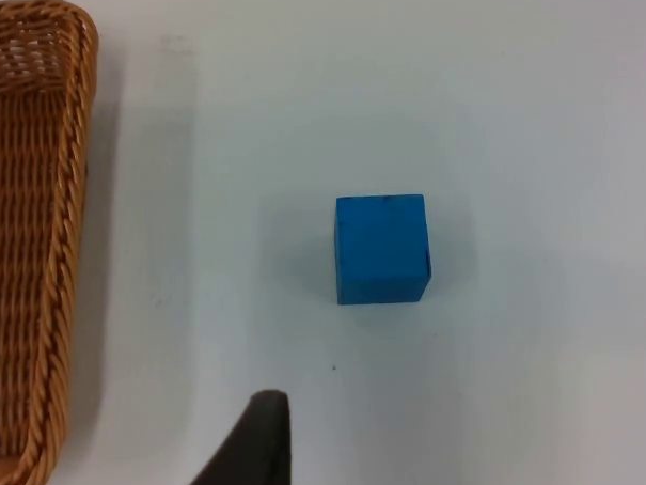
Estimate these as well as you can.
How far is pixel [267, 359] from where the picture was taken (millimeters)? Format: JSON
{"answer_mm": 379}
Where in the image do you see a blue cube, and how far from the camera (in millimeters)? Format: JSON
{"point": [381, 248], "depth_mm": 352}
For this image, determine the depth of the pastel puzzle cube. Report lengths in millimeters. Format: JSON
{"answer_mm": null}
